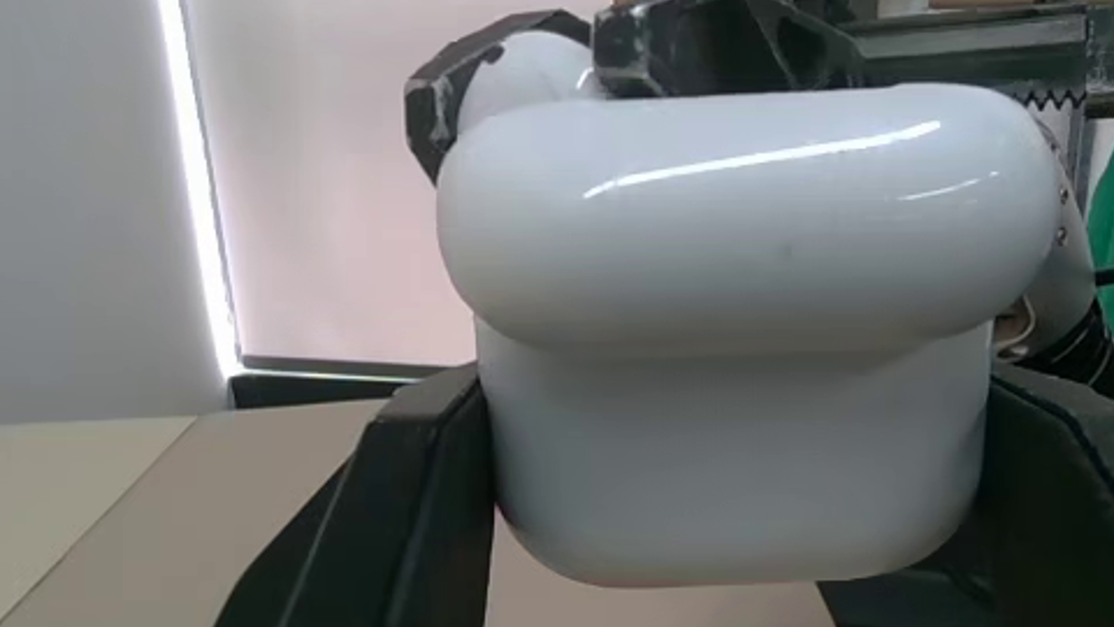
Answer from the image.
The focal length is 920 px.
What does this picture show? A smooth white object with rounded edges is held between dark gripper fingers, with a pale surface and a bright strip of light behind it.
Measure the width of the white case at (748, 326) from the image. (Unit: millimetres) Roughly is fine. Close to 49 millimeters.
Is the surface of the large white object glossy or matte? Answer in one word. Glossy
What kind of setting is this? It looks like an indoor space with pale walls or panels and some equipment in view.
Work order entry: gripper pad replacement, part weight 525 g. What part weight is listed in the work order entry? The listed part weight is 525 g.
